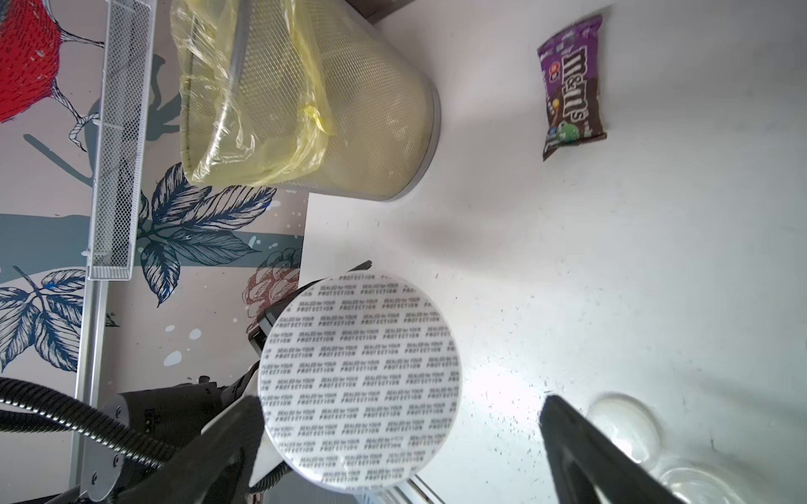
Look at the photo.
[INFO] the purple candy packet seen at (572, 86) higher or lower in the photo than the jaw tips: higher
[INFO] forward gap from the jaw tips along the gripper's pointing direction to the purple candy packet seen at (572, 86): 26.0 centimetres
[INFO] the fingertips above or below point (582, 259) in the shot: below
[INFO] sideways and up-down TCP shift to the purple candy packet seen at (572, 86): 16.9 centimetres right; 9.7 centimetres up
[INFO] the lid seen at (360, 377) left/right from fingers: 1.8 centimetres left
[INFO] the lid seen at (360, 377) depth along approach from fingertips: 1.9 centimetres
